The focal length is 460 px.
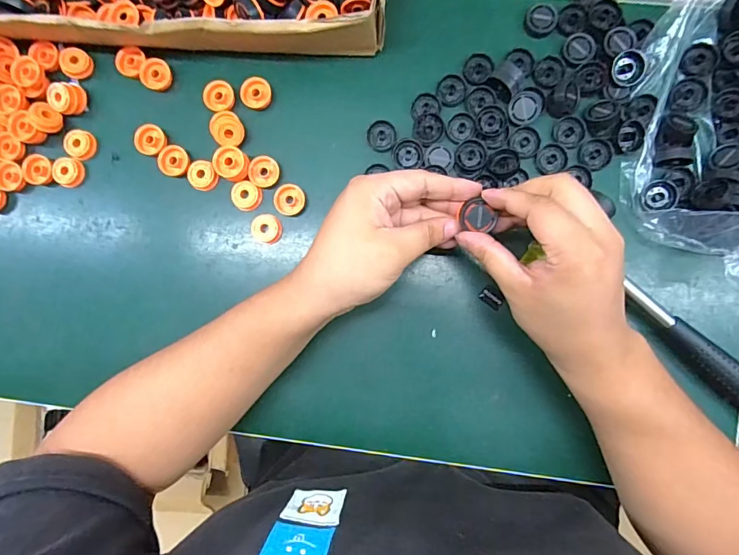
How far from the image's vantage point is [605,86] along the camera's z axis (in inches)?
14.55

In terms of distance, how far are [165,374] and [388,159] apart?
24.0 centimetres

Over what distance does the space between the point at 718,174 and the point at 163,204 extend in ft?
1.493

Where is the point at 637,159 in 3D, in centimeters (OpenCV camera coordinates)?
(21.8, -9.6, 37.0)

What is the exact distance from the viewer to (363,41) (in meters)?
0.358

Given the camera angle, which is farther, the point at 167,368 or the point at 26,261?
the point at 26,261

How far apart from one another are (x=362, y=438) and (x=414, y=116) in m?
0.275

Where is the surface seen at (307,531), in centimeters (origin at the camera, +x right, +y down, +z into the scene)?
(-3.6, 14.6, 26.2)

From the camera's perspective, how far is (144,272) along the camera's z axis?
1.313 ft

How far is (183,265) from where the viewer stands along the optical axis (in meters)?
0.396

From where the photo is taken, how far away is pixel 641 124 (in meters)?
0.368

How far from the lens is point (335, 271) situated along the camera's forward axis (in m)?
0.296

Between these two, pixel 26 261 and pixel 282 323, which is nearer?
pixel 282 323

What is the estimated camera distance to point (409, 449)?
1.249 feet

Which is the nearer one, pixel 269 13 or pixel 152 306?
pixel 269 13

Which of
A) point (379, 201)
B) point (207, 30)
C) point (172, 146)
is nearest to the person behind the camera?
point (379, 201)

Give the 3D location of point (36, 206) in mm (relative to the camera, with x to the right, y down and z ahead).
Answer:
(-299, -64, 408)

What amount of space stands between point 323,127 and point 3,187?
0.942ft

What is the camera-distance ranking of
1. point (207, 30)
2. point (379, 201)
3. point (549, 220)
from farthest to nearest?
point (207, 30)
point (379, 201)
point (549, 220)

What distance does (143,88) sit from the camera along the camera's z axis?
40.1 centimetres

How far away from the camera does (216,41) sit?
0.357m

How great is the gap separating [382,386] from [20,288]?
0.332 m

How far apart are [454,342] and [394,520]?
14.9 cm
